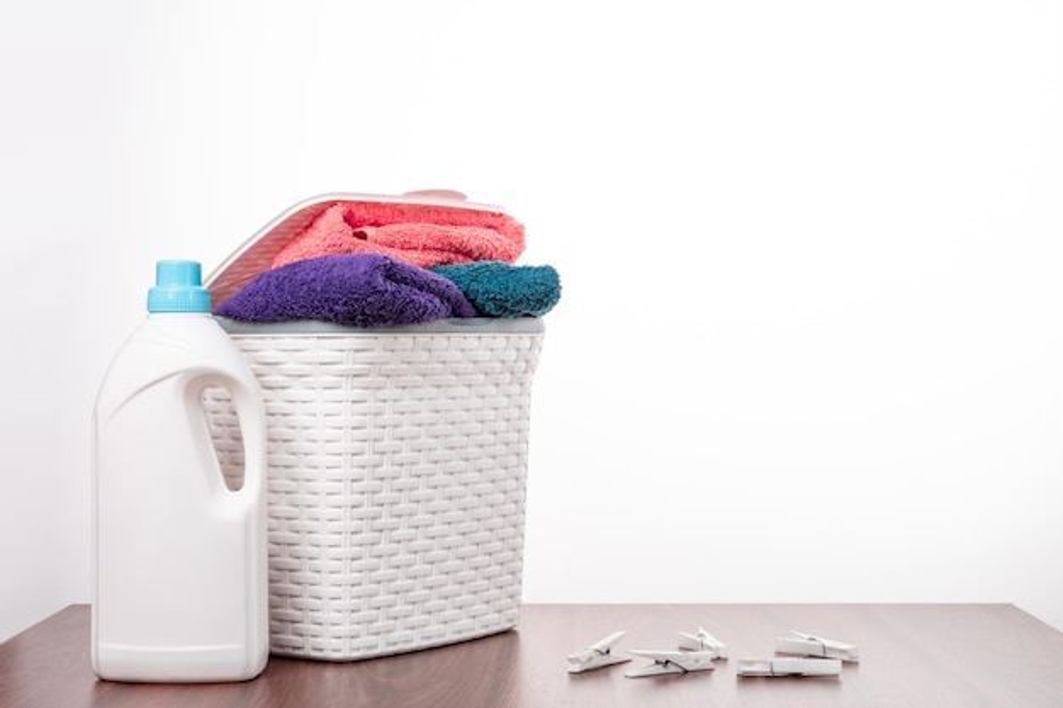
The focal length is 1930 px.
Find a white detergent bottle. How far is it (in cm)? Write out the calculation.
Position in the image: (177, 503)
Edge pixels: (174, 262), (180, 679)
Apparent size = sqrt((180 - 174)^2 + (679 - 262)^2) = 417 px
Real size: about 28.9 cm
Distance from the camera = focal length * real size / apparent size = 1930 * 28.9 / 417 = 133.8 cm
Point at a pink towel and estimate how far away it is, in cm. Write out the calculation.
Position in the image: (406, 233)
Edge pixels: (287, 243), (522, 233)
Apparent size = sqrt((522 - 287)^2 + (243 - 233)^2) = 235 px
Real size: about 17.8 cm
Distance from the camera = focal length * real size / apparent size = 1930 * 17.8 / 235 = 146.2 cm
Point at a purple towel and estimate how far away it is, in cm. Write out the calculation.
Position in the image: (347, 294)
Edge pixels: (214, 311), (462, 294)
Apparent size = sqrt((462 - 214)^2 + (311 - 294)^2) = 249 px
Real size: about 17.7 cm
Distance from the camera = focal length * real size / apparent size = 1930 * 17.7 / 249 = 137.2 cm
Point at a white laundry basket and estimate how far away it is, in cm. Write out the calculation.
Position in the image: (388, 471)
Edge pixels: (330, 199), (421, 647)
Apparent size = sqrt((421 - 330)^2 + (647 - 199)^2) = 457 px
Real size: about 33.7 cm
Distance from the camera = focal length * real size / apparent size = 1930 * 33.7 / 457 = 142.3 cm
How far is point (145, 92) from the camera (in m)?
1.914
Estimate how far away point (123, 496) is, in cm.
133.7
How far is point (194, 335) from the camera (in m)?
1.345
